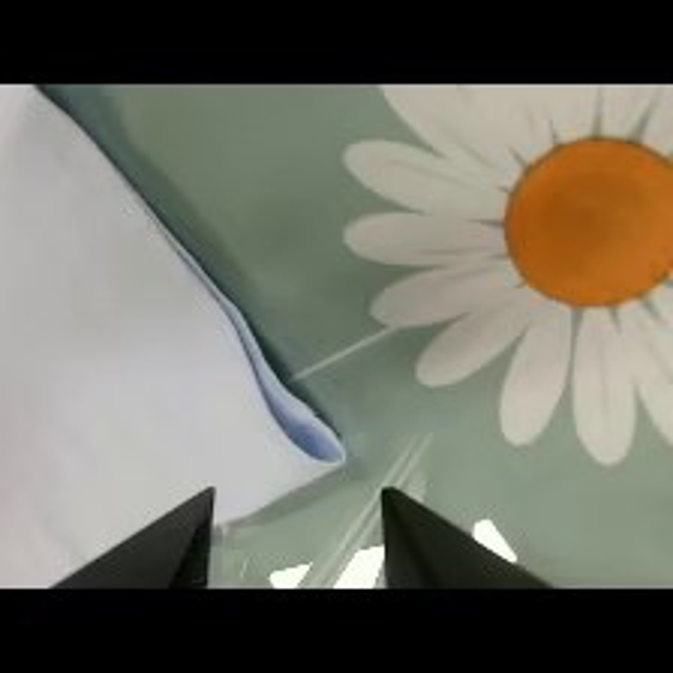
Is the gap between the camera and pixel (377, 392) smaller than 20 inches? Yes or no?
=> yes
What is the distance between pixel (659, 292) and pixel (115, 353), measured point to point (inches)? Reply in plain English.
=> Pixel (659, 292) and pixel (115, 353) are 7.5 inches apart.
Can you tell if pixel (671, 458) is closer to the camera than pixel (61, 154)? Yes or no?
=> yes
Which is further off, pixel (422, 476) or pixel (659, 292)? Reply in plain English.
=> Comparing how far pixel (422, 476) and pixel (659, 292) are from the camera, the farther is pixel (422, 476).
Distance of pixel (115, 353) from the lens (inches)? Reply in plain English.
=> The image puts pixel (115, 353) at a depth of 10.6 inches.
At what distance from the camera does pixel (88, 542) appear (inches)? Reply in plain English.
=> From where the picture was taken, pixel (88, 542) is about 12.8 inches away.
